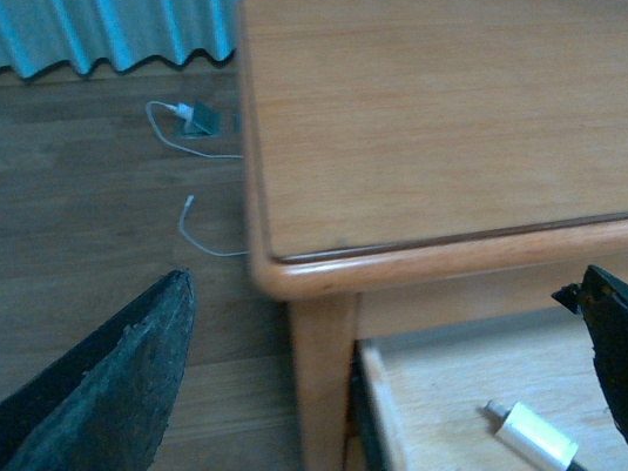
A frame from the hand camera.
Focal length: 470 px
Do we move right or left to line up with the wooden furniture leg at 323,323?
left
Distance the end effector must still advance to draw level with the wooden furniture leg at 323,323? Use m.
0.127
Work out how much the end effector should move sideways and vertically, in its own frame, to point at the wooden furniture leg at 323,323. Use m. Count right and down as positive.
(-0.015, 0.137)
